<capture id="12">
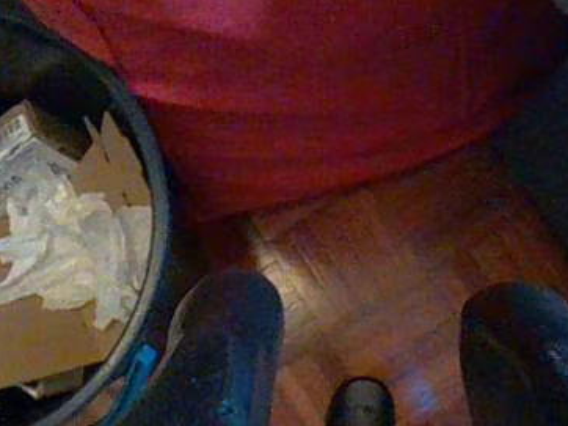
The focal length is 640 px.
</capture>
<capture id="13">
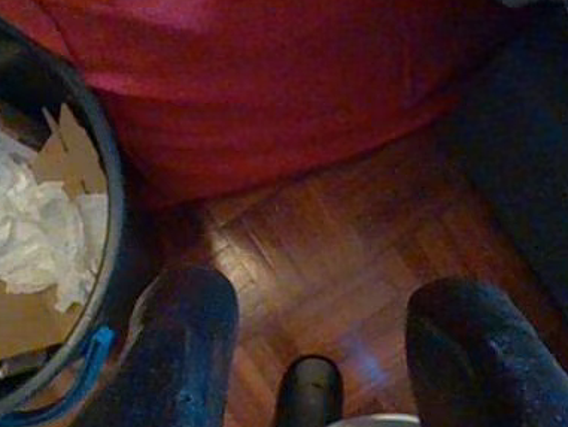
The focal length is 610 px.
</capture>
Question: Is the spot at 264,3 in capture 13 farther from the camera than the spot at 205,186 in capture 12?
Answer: No.

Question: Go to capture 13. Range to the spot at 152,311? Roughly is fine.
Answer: 3 inches.

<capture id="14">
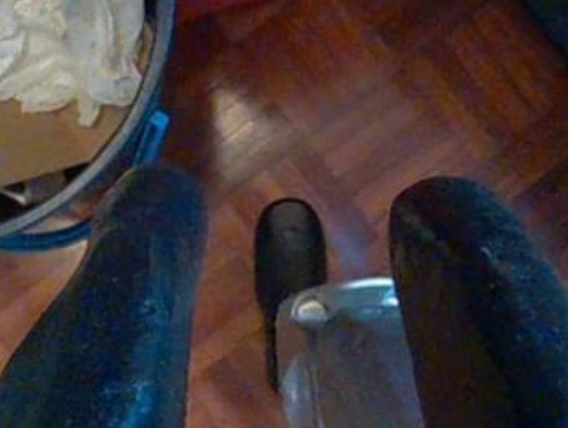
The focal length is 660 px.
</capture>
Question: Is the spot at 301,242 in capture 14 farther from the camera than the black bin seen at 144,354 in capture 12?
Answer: Yes.

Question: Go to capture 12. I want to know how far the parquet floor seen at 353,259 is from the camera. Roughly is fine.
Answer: 26 inches.

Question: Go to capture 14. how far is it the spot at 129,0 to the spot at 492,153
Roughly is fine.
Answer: 16 inches.

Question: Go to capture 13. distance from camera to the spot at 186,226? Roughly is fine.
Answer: 26 inches.

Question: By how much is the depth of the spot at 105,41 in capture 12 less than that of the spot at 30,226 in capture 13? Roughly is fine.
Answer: 6 inches.

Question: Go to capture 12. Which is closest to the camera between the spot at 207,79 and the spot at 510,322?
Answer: The spot at 510,322.

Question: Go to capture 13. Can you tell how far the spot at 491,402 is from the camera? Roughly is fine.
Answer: 3 inches.

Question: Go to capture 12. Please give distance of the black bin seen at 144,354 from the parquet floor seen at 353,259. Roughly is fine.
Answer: 12 inches.

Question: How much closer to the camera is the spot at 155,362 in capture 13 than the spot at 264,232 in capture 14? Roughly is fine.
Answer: 23 inches.

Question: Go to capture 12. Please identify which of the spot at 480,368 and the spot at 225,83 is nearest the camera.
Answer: The spot at 480,368.

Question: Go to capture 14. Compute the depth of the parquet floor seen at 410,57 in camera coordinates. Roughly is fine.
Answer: 26 inches.

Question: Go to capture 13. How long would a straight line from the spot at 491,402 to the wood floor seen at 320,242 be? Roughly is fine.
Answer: 23 inches.

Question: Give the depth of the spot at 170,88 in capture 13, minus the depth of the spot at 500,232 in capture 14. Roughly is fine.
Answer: 13 inches.

